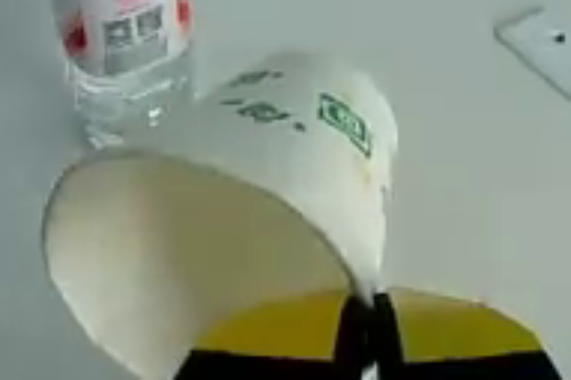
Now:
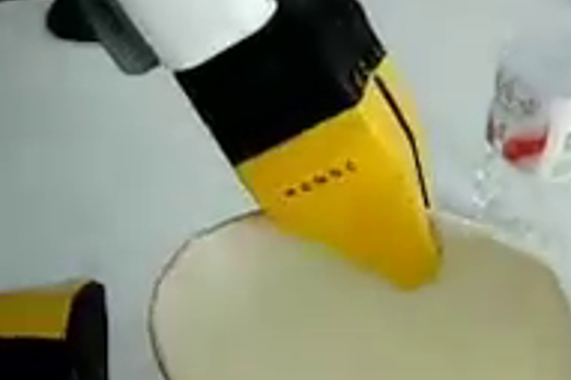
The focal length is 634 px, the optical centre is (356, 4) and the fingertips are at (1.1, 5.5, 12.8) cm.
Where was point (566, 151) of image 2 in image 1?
[113, 44]
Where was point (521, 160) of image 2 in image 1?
[76, 54]
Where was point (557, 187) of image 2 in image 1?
[125, 85]
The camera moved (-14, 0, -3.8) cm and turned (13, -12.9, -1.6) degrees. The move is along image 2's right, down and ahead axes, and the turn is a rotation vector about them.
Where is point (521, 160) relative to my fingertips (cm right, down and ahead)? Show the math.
Same point in image 1: (76, 54)
Lens distortion: too large to triangulate
Depth by eye ≈ 29.1 cm
Right of the camera ≈ 7.9 cm
Down from the camera ≈ 7.5 cm
From the fingertips = (right, down, depth) - fingertips = (7.9, 7.5, 29.1) - (1.1, 5.5, 12.8) = (6.8, 2.0, 16.3) cm
Between the fingers? no
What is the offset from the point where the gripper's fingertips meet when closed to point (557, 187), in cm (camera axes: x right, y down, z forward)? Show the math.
Same point in image 1: (125, 85)
Lens distortion: too large to triangulate
Depth by eye ≈ 29.1 cm
Right of the camera ≈ 9.9 cm
Down from the camera ≈ 8.9 cm
From the fingertips = (right, down, depth) - fingertips = (9.9, 8.9, 29.1) - (1.1, 5.5, 12.8) = (8.8, 3.4, 16.3) cm
Between the fingers? no
